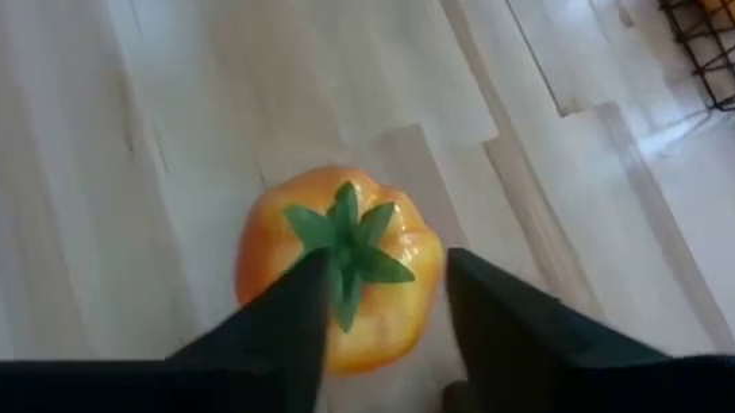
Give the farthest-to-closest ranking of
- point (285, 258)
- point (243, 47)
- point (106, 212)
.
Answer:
point (243, 47)
point (106, 212)
point (285, 258)

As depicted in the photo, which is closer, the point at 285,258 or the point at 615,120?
the point at 285,258

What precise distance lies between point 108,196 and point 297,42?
0.122 m

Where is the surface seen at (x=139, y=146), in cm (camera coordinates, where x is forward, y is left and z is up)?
(20.4, 10.7, 2.8)

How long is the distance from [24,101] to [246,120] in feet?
0.329

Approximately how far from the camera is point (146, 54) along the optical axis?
0.215 metres

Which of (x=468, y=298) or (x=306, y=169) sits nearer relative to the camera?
(x=468, y=298)

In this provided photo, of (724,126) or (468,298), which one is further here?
(724,126)

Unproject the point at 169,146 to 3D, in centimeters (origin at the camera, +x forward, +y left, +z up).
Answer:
(20.7, 9.4, 2.9)

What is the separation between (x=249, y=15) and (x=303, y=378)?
21.2 cm

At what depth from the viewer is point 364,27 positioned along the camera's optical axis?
0.803 ft

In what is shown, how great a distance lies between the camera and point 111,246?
19.2 cm

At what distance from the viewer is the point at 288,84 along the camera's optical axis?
0.227 meters

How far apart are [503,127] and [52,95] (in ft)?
0.753

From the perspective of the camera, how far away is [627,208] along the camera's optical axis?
25.4 cm

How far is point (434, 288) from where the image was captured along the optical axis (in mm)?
168

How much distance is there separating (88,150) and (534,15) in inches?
10.28

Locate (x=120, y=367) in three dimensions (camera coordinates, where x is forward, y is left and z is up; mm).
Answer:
(36, 20, -13)

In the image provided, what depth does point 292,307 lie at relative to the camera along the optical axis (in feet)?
0.243

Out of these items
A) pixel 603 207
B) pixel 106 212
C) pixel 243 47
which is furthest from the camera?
pixel 603 207

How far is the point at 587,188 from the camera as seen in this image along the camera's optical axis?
0.825ft

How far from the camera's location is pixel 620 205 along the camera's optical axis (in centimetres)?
25.4

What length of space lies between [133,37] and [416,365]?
0.698 ft
